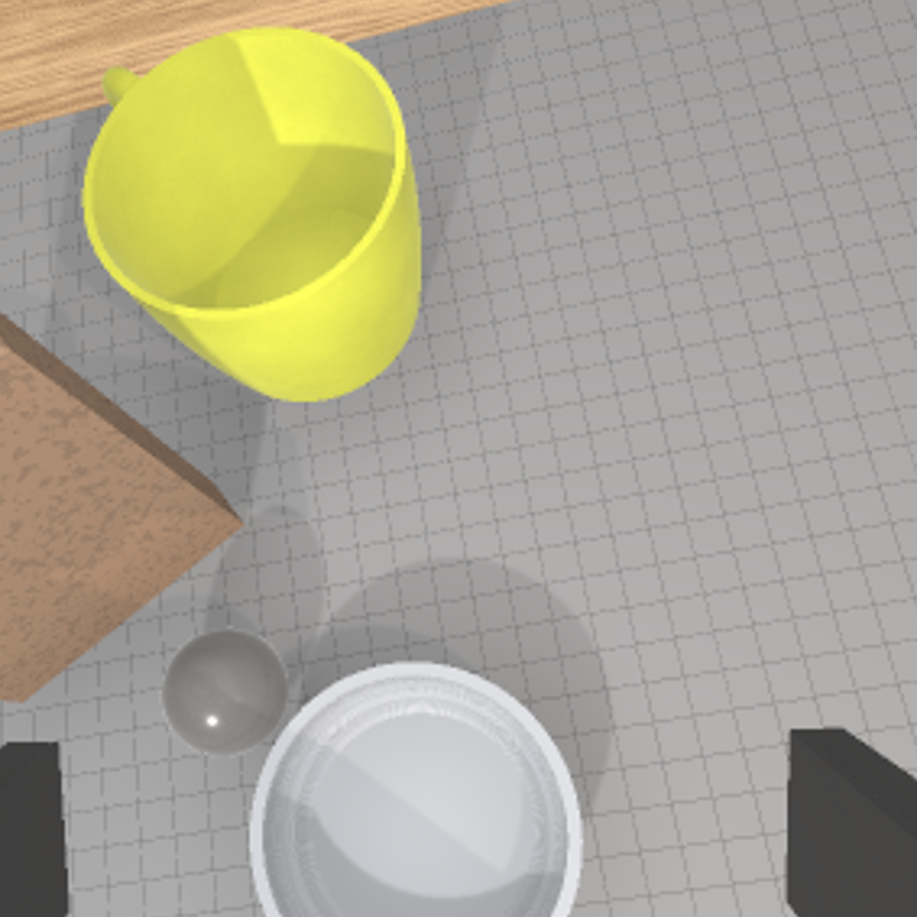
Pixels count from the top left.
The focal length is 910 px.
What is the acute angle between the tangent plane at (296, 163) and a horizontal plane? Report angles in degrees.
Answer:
82
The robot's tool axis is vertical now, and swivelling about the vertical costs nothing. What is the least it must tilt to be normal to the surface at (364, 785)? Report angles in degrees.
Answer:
0
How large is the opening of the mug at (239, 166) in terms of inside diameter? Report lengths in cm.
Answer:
9.2
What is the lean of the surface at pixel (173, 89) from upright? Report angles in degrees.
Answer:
2
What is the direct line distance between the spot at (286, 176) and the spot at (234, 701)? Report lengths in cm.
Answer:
19.1
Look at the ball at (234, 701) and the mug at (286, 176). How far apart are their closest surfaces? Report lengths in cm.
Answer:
8.1
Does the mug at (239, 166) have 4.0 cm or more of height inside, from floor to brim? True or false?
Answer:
true
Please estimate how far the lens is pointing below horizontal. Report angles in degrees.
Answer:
70
